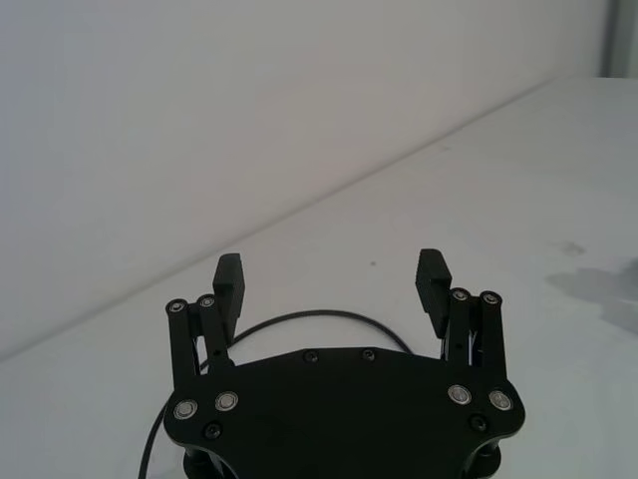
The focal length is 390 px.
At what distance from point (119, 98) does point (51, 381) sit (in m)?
0.303

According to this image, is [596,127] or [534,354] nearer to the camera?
[534,354]

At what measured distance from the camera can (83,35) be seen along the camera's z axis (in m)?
0.372

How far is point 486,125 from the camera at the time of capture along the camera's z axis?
78.2cm

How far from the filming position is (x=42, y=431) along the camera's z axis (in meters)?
0.363

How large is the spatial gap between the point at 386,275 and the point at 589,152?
41.6 cm

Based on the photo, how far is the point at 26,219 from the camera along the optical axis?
0.389m

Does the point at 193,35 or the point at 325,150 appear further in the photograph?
the point at 325,150

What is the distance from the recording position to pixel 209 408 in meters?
0.102

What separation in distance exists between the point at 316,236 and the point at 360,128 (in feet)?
0.667

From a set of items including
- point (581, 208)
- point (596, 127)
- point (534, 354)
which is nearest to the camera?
point (534, 354)

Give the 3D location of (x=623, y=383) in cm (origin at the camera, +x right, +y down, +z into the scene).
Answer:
(23.6, 11.7, 30.4)

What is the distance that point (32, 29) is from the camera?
348 millimetres

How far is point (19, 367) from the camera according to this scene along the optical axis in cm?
42.2

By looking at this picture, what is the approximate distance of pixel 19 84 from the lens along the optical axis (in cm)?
34.9

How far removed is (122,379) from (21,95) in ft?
0.941

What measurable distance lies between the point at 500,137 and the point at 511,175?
0.506 ft

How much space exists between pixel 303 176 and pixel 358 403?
49.6cm

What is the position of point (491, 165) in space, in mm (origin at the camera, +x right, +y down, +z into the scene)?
(281, -112, 642)

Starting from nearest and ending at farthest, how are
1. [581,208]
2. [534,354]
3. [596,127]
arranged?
[534,354] < [581,208] < [596,127]

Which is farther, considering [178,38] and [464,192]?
[464,192]

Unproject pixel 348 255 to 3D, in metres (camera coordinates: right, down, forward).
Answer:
(0.036, 0.029, 0.505)

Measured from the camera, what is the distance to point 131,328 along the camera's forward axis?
0.459 metres
